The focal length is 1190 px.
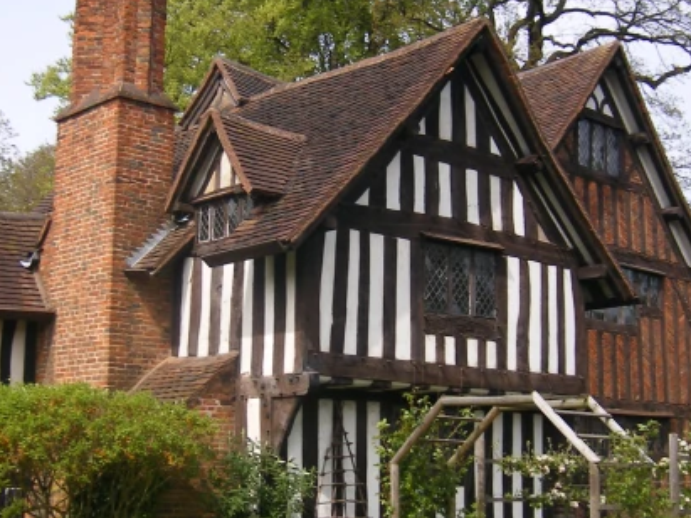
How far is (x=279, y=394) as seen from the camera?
45.3ft

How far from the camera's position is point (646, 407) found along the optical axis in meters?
19.4

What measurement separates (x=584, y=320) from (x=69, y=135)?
7.74m

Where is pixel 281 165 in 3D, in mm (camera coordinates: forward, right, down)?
(14596, -783, -1145)

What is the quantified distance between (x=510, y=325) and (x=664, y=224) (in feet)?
20.5

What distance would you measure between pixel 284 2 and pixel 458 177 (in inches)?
493

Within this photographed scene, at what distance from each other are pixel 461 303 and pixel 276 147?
10.3 ft

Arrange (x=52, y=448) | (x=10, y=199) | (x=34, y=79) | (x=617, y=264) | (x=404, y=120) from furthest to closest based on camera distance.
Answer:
(x=10, y=199), (x=34, y=79), (x=617, y=264), (x=404, y=120), (x=52, y=448)

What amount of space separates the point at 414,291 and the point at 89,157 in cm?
480

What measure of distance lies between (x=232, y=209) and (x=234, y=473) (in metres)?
3.25

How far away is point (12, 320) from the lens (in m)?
16.1

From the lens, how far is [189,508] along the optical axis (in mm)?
13732

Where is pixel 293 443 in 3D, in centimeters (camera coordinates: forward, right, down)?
(1399, -61, 215)

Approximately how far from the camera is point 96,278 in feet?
50.5

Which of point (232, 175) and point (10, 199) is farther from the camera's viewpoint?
point (10, 199)

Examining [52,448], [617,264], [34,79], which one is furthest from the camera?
[34,79]

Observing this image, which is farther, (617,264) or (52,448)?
(617,264)

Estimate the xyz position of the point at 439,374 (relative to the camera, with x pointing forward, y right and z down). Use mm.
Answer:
(14715, 1161, 1419)

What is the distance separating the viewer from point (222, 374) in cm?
1428

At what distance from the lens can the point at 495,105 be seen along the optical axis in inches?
640

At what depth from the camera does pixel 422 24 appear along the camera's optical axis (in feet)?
90.6

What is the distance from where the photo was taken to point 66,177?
16.4 metres

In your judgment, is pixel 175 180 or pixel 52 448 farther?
pixel 175 180
